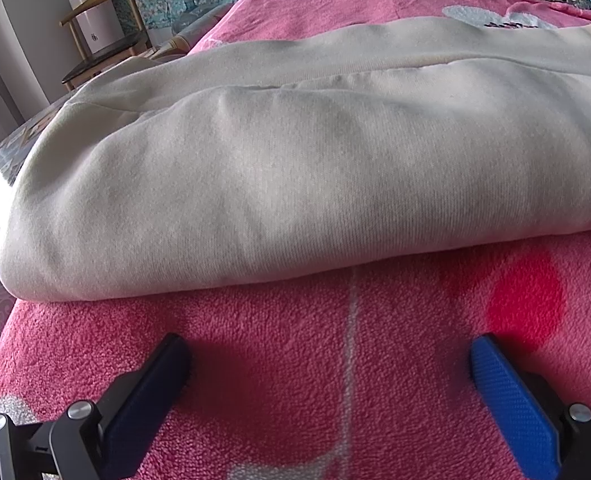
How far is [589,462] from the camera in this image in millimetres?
38

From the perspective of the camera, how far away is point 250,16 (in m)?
0.536

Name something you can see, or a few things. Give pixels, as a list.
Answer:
- cream garment (324, 182)
- pink blanket (381, 405)

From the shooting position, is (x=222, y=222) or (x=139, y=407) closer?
(x=139, y=407)

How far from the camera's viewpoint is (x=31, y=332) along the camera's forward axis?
130mm

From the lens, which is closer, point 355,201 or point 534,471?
point 534,471

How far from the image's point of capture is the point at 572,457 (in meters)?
0.041

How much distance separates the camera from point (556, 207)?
0.088 metres

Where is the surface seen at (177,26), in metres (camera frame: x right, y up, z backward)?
(-0.669, 1.165, -1.581)

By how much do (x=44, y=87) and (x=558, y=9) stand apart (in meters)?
2.888

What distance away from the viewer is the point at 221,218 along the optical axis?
0.101 m

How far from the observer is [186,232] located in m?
0.102

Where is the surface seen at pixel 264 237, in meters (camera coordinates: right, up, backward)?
(-0.009, 0.001, -0.098)

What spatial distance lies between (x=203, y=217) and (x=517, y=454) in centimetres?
11.0

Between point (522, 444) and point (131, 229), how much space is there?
5.07 inches

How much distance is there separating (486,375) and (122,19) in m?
3.018

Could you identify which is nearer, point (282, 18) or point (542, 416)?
point (542, 416)

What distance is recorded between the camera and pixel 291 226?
3.79 inches
